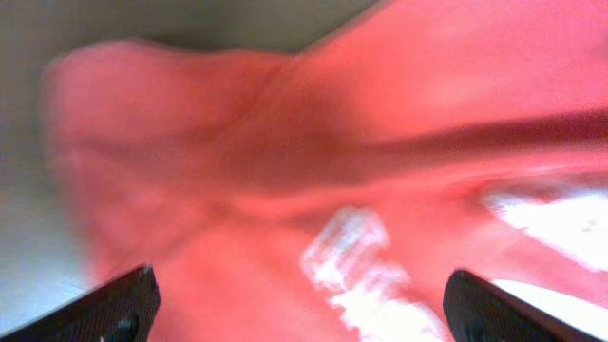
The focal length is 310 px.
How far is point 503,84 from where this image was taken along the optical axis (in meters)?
0.156

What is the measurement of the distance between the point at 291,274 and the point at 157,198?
10.2 centimetres

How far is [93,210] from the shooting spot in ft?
0.705

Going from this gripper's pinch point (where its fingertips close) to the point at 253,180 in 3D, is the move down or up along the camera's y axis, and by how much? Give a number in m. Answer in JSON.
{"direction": "up", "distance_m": 0.028}

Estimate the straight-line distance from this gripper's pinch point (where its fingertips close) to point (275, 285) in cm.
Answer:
9.1

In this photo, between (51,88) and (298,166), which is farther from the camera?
(51,88)

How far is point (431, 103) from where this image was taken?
0.164m

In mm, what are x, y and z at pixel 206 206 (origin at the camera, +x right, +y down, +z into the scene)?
(-59, 23, 193)

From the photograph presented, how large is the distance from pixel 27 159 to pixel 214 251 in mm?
172

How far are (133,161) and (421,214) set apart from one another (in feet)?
0.610

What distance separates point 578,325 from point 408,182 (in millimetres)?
99

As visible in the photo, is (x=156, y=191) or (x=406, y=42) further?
(x=156, y=191)

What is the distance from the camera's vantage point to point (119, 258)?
0.681 ft

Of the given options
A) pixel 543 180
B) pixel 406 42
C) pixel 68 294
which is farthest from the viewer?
pixel 68 294

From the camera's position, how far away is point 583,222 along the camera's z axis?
0.143 meters

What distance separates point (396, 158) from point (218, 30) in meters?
0.138

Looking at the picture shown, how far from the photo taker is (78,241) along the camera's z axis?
21.7 centimetres

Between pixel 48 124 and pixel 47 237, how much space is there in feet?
0.274

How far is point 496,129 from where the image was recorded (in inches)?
6.11

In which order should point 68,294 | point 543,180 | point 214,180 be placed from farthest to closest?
1. point 68,294
2. point 214,180
3. point 543,180

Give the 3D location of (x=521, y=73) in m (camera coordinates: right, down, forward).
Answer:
(0.111, -0.049, 0.154)

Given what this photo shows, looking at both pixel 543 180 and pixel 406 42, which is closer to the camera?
pixel 543 180

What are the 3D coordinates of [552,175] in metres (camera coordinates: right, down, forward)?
(0.122, 0.003, 0.148)

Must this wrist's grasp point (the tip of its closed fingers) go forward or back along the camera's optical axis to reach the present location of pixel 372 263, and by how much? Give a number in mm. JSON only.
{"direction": "forward", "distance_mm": 71}

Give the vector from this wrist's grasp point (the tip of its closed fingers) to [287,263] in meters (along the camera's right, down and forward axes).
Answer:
(-0.008, 0.019, 0.083)

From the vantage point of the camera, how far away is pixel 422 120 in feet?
0.539

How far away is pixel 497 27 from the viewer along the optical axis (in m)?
0.158
